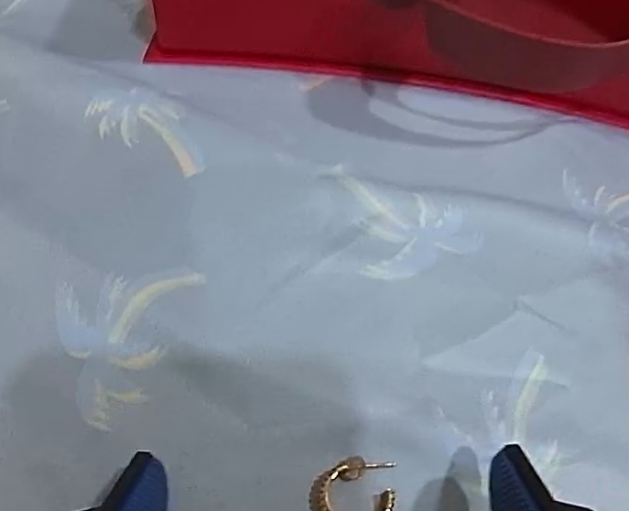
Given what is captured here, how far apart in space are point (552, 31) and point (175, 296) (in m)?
0.170

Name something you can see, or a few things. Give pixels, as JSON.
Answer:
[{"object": "gold hoop earring", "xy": [352, 500]}, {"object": "open red box", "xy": [471, 14]}]

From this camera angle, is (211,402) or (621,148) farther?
(621,148)

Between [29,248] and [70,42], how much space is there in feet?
0.398

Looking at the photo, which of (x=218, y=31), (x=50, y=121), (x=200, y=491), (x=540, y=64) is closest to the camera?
(x=200, y=491)

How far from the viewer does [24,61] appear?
21.7 cm

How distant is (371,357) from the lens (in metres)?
0.147

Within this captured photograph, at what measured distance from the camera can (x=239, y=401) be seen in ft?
0.447

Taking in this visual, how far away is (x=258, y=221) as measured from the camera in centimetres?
17.2

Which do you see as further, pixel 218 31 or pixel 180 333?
pixel 218 31

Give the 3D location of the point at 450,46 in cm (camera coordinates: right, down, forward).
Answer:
(4.4, -7.0, 17.4)

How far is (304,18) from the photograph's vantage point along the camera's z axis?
20.6 centimetres

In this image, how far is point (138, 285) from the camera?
15.4 cm

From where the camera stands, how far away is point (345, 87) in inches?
8.61

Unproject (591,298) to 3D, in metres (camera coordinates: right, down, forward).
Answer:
(0.089, 0.012, 0.167)

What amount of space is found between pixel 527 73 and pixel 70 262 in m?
0.160

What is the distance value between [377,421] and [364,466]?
0.041 ft

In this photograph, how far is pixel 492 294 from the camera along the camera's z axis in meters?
0.164
